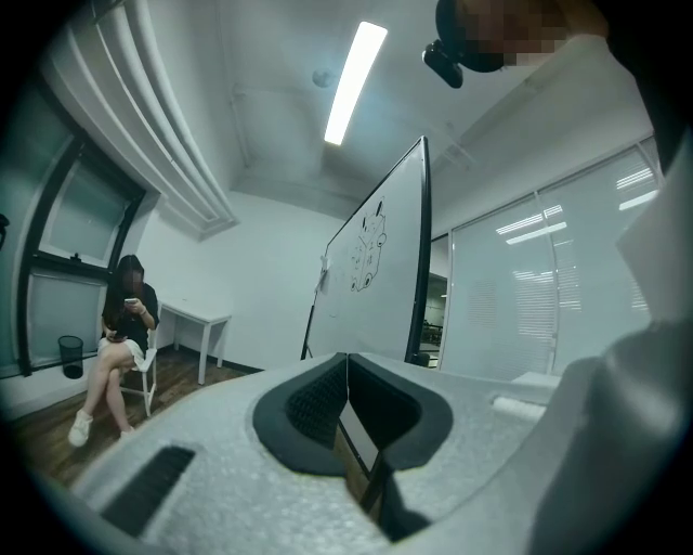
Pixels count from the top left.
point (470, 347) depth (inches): 52.9
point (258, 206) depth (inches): 89.1
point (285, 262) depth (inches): 88.3
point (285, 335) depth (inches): 82.7
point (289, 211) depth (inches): 93.9
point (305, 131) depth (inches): 75.3
